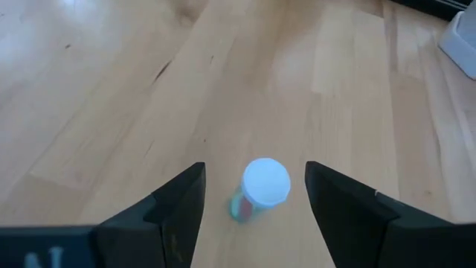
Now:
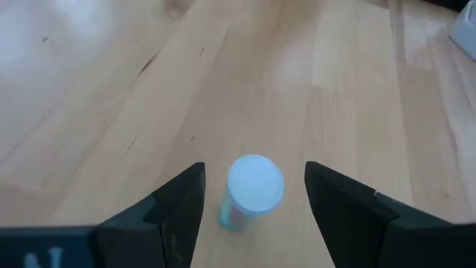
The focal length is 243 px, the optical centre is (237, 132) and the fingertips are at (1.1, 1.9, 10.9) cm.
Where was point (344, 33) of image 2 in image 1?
[342, 42]
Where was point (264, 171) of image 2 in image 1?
[274, 172]
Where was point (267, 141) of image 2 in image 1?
[272, 142]
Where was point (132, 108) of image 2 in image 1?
[149, 111]
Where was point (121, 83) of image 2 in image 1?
[139, 88]
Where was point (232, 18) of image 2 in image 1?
[239, 24]
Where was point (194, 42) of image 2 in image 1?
[204, 50]
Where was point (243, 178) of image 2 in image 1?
[257, 178]
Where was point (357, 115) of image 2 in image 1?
[352, 120]
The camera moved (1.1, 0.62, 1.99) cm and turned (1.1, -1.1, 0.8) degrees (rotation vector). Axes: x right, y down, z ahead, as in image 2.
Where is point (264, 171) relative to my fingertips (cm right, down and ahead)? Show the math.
In image 1: (274, 172)
Lens distortion: small
With the camera's turn undone = (274, 172) rotated by (-1.1, 1.1, -0.8) degrees = (280, 176)
Parallax in x = 280 - 264 = 16 px
Pixels from centre = 280 - 237 = 43 px
Depth = (focal length × move right - pixels from centre × move ahead) / parallax = (243 × 1.1 - 43 × 1.99) / 16 = (267.3 - 85.57) / 16 = 181.73 / 16 = 11.4 cm
Right of the camera = (x - centre x) × depth / focal length = (264 - 237) × 11.4 / 243 = 1.3 cm
Down from the camera = (y - centre y) × depth / focal length = (171 - 132) × 11.4 / 243 = 1.8 cm
From the fingertips = (right, down, depth) - fingertips = (1.3, 1.8, 11.4) - (1.1, 1.9, 10.9) = (0.2, -0.1, 0.5) cm
Between the fingers? yes
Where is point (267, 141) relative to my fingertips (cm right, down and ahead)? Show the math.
In image 1: (272, 142)
Lens distortion: small
With the camera's turn undone = (272, 142) rotated by (-1.1, 1.1, -0.8) degrees = (277, 146)
Parallax in x = 277 - 267 = 10 px
Pixels from centre = 277 - 237 = 40 px
Depth = (focal length × move right - pixels from centre × move ahead) / parallax = (243 × 1.1 - 40 × 1.99) / 10 = (267.3 - 79.6) / 10 = 187.7 / 10 = 18.8 cm
Right of the camera = (x - centre x) × depth / focal length = (267 - 237) × 18.8 / 243 = 2.3 cm
Down from the camera = (y - centre y) × depth / focal length = (141 - 132) × 18.8 / 243 = 0.7 cm
From the fingertips = (right, down, depth) - fingertips = (2.3, 0.7, 18.8) - (1.1, 1.9, 10.9) = (1.2, -1.2, 7.9) cm
Between the fingers? no
